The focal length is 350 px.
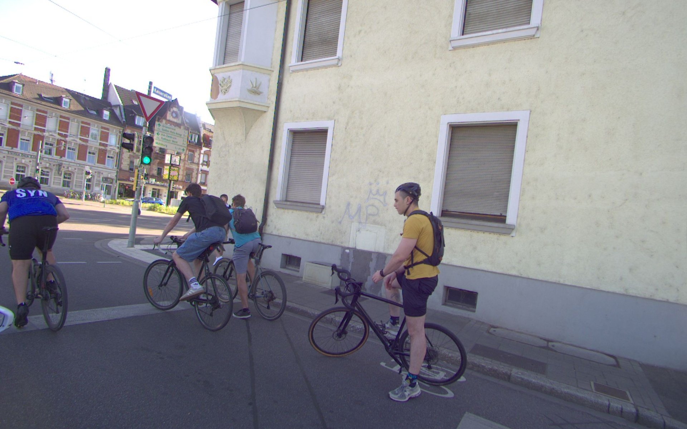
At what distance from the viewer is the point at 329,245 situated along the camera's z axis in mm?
7997

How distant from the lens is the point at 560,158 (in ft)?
19.0

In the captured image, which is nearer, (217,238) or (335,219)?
(217,238)

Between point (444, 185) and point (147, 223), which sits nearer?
point (444, 185)

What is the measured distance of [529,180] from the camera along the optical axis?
6000mm

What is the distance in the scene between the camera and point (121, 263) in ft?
26.3

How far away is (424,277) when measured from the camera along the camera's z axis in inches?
129

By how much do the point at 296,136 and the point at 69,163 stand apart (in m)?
55.0

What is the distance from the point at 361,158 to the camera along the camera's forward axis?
7686 millimetres

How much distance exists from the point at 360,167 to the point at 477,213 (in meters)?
2.61

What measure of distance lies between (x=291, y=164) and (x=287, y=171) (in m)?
0.20

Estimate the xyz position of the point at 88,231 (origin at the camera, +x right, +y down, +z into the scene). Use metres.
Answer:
(-9.28, 0.25, 12.79)

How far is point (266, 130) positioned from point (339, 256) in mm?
3883

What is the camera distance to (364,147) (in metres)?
7.67

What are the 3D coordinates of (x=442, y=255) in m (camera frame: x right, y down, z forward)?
(0.90, 0.28, 3.27)

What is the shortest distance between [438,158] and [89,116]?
5991 cm

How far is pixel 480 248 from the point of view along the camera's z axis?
6.35 metres

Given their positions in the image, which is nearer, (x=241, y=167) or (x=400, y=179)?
(x=400, y=179)

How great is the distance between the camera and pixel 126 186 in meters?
65.8

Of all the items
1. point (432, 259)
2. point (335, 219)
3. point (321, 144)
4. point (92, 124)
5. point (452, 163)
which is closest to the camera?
point (432, 259)

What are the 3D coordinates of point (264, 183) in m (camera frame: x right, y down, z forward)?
(-2.10, -1.03, 9.20)

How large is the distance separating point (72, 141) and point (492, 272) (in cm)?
6014

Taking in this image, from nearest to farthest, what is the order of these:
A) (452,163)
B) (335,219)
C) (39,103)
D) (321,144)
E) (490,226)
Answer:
(490,226)
(452,163)
(335,219)
(321,144)
(39,103)
